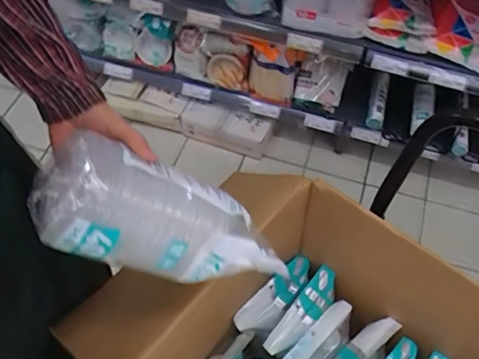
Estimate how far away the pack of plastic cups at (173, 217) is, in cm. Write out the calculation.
Edge pixels: (37, 174), (283, 276)
Actual size ≈ 28.8 cm
Size in the image = √((283 − 37)² + (276 − 174)²) = 266 px
Focal length ≈ 490 px
Depth = focal length × actual size / size in the image = 490 × 28.8 / 266 = 53.1 cm
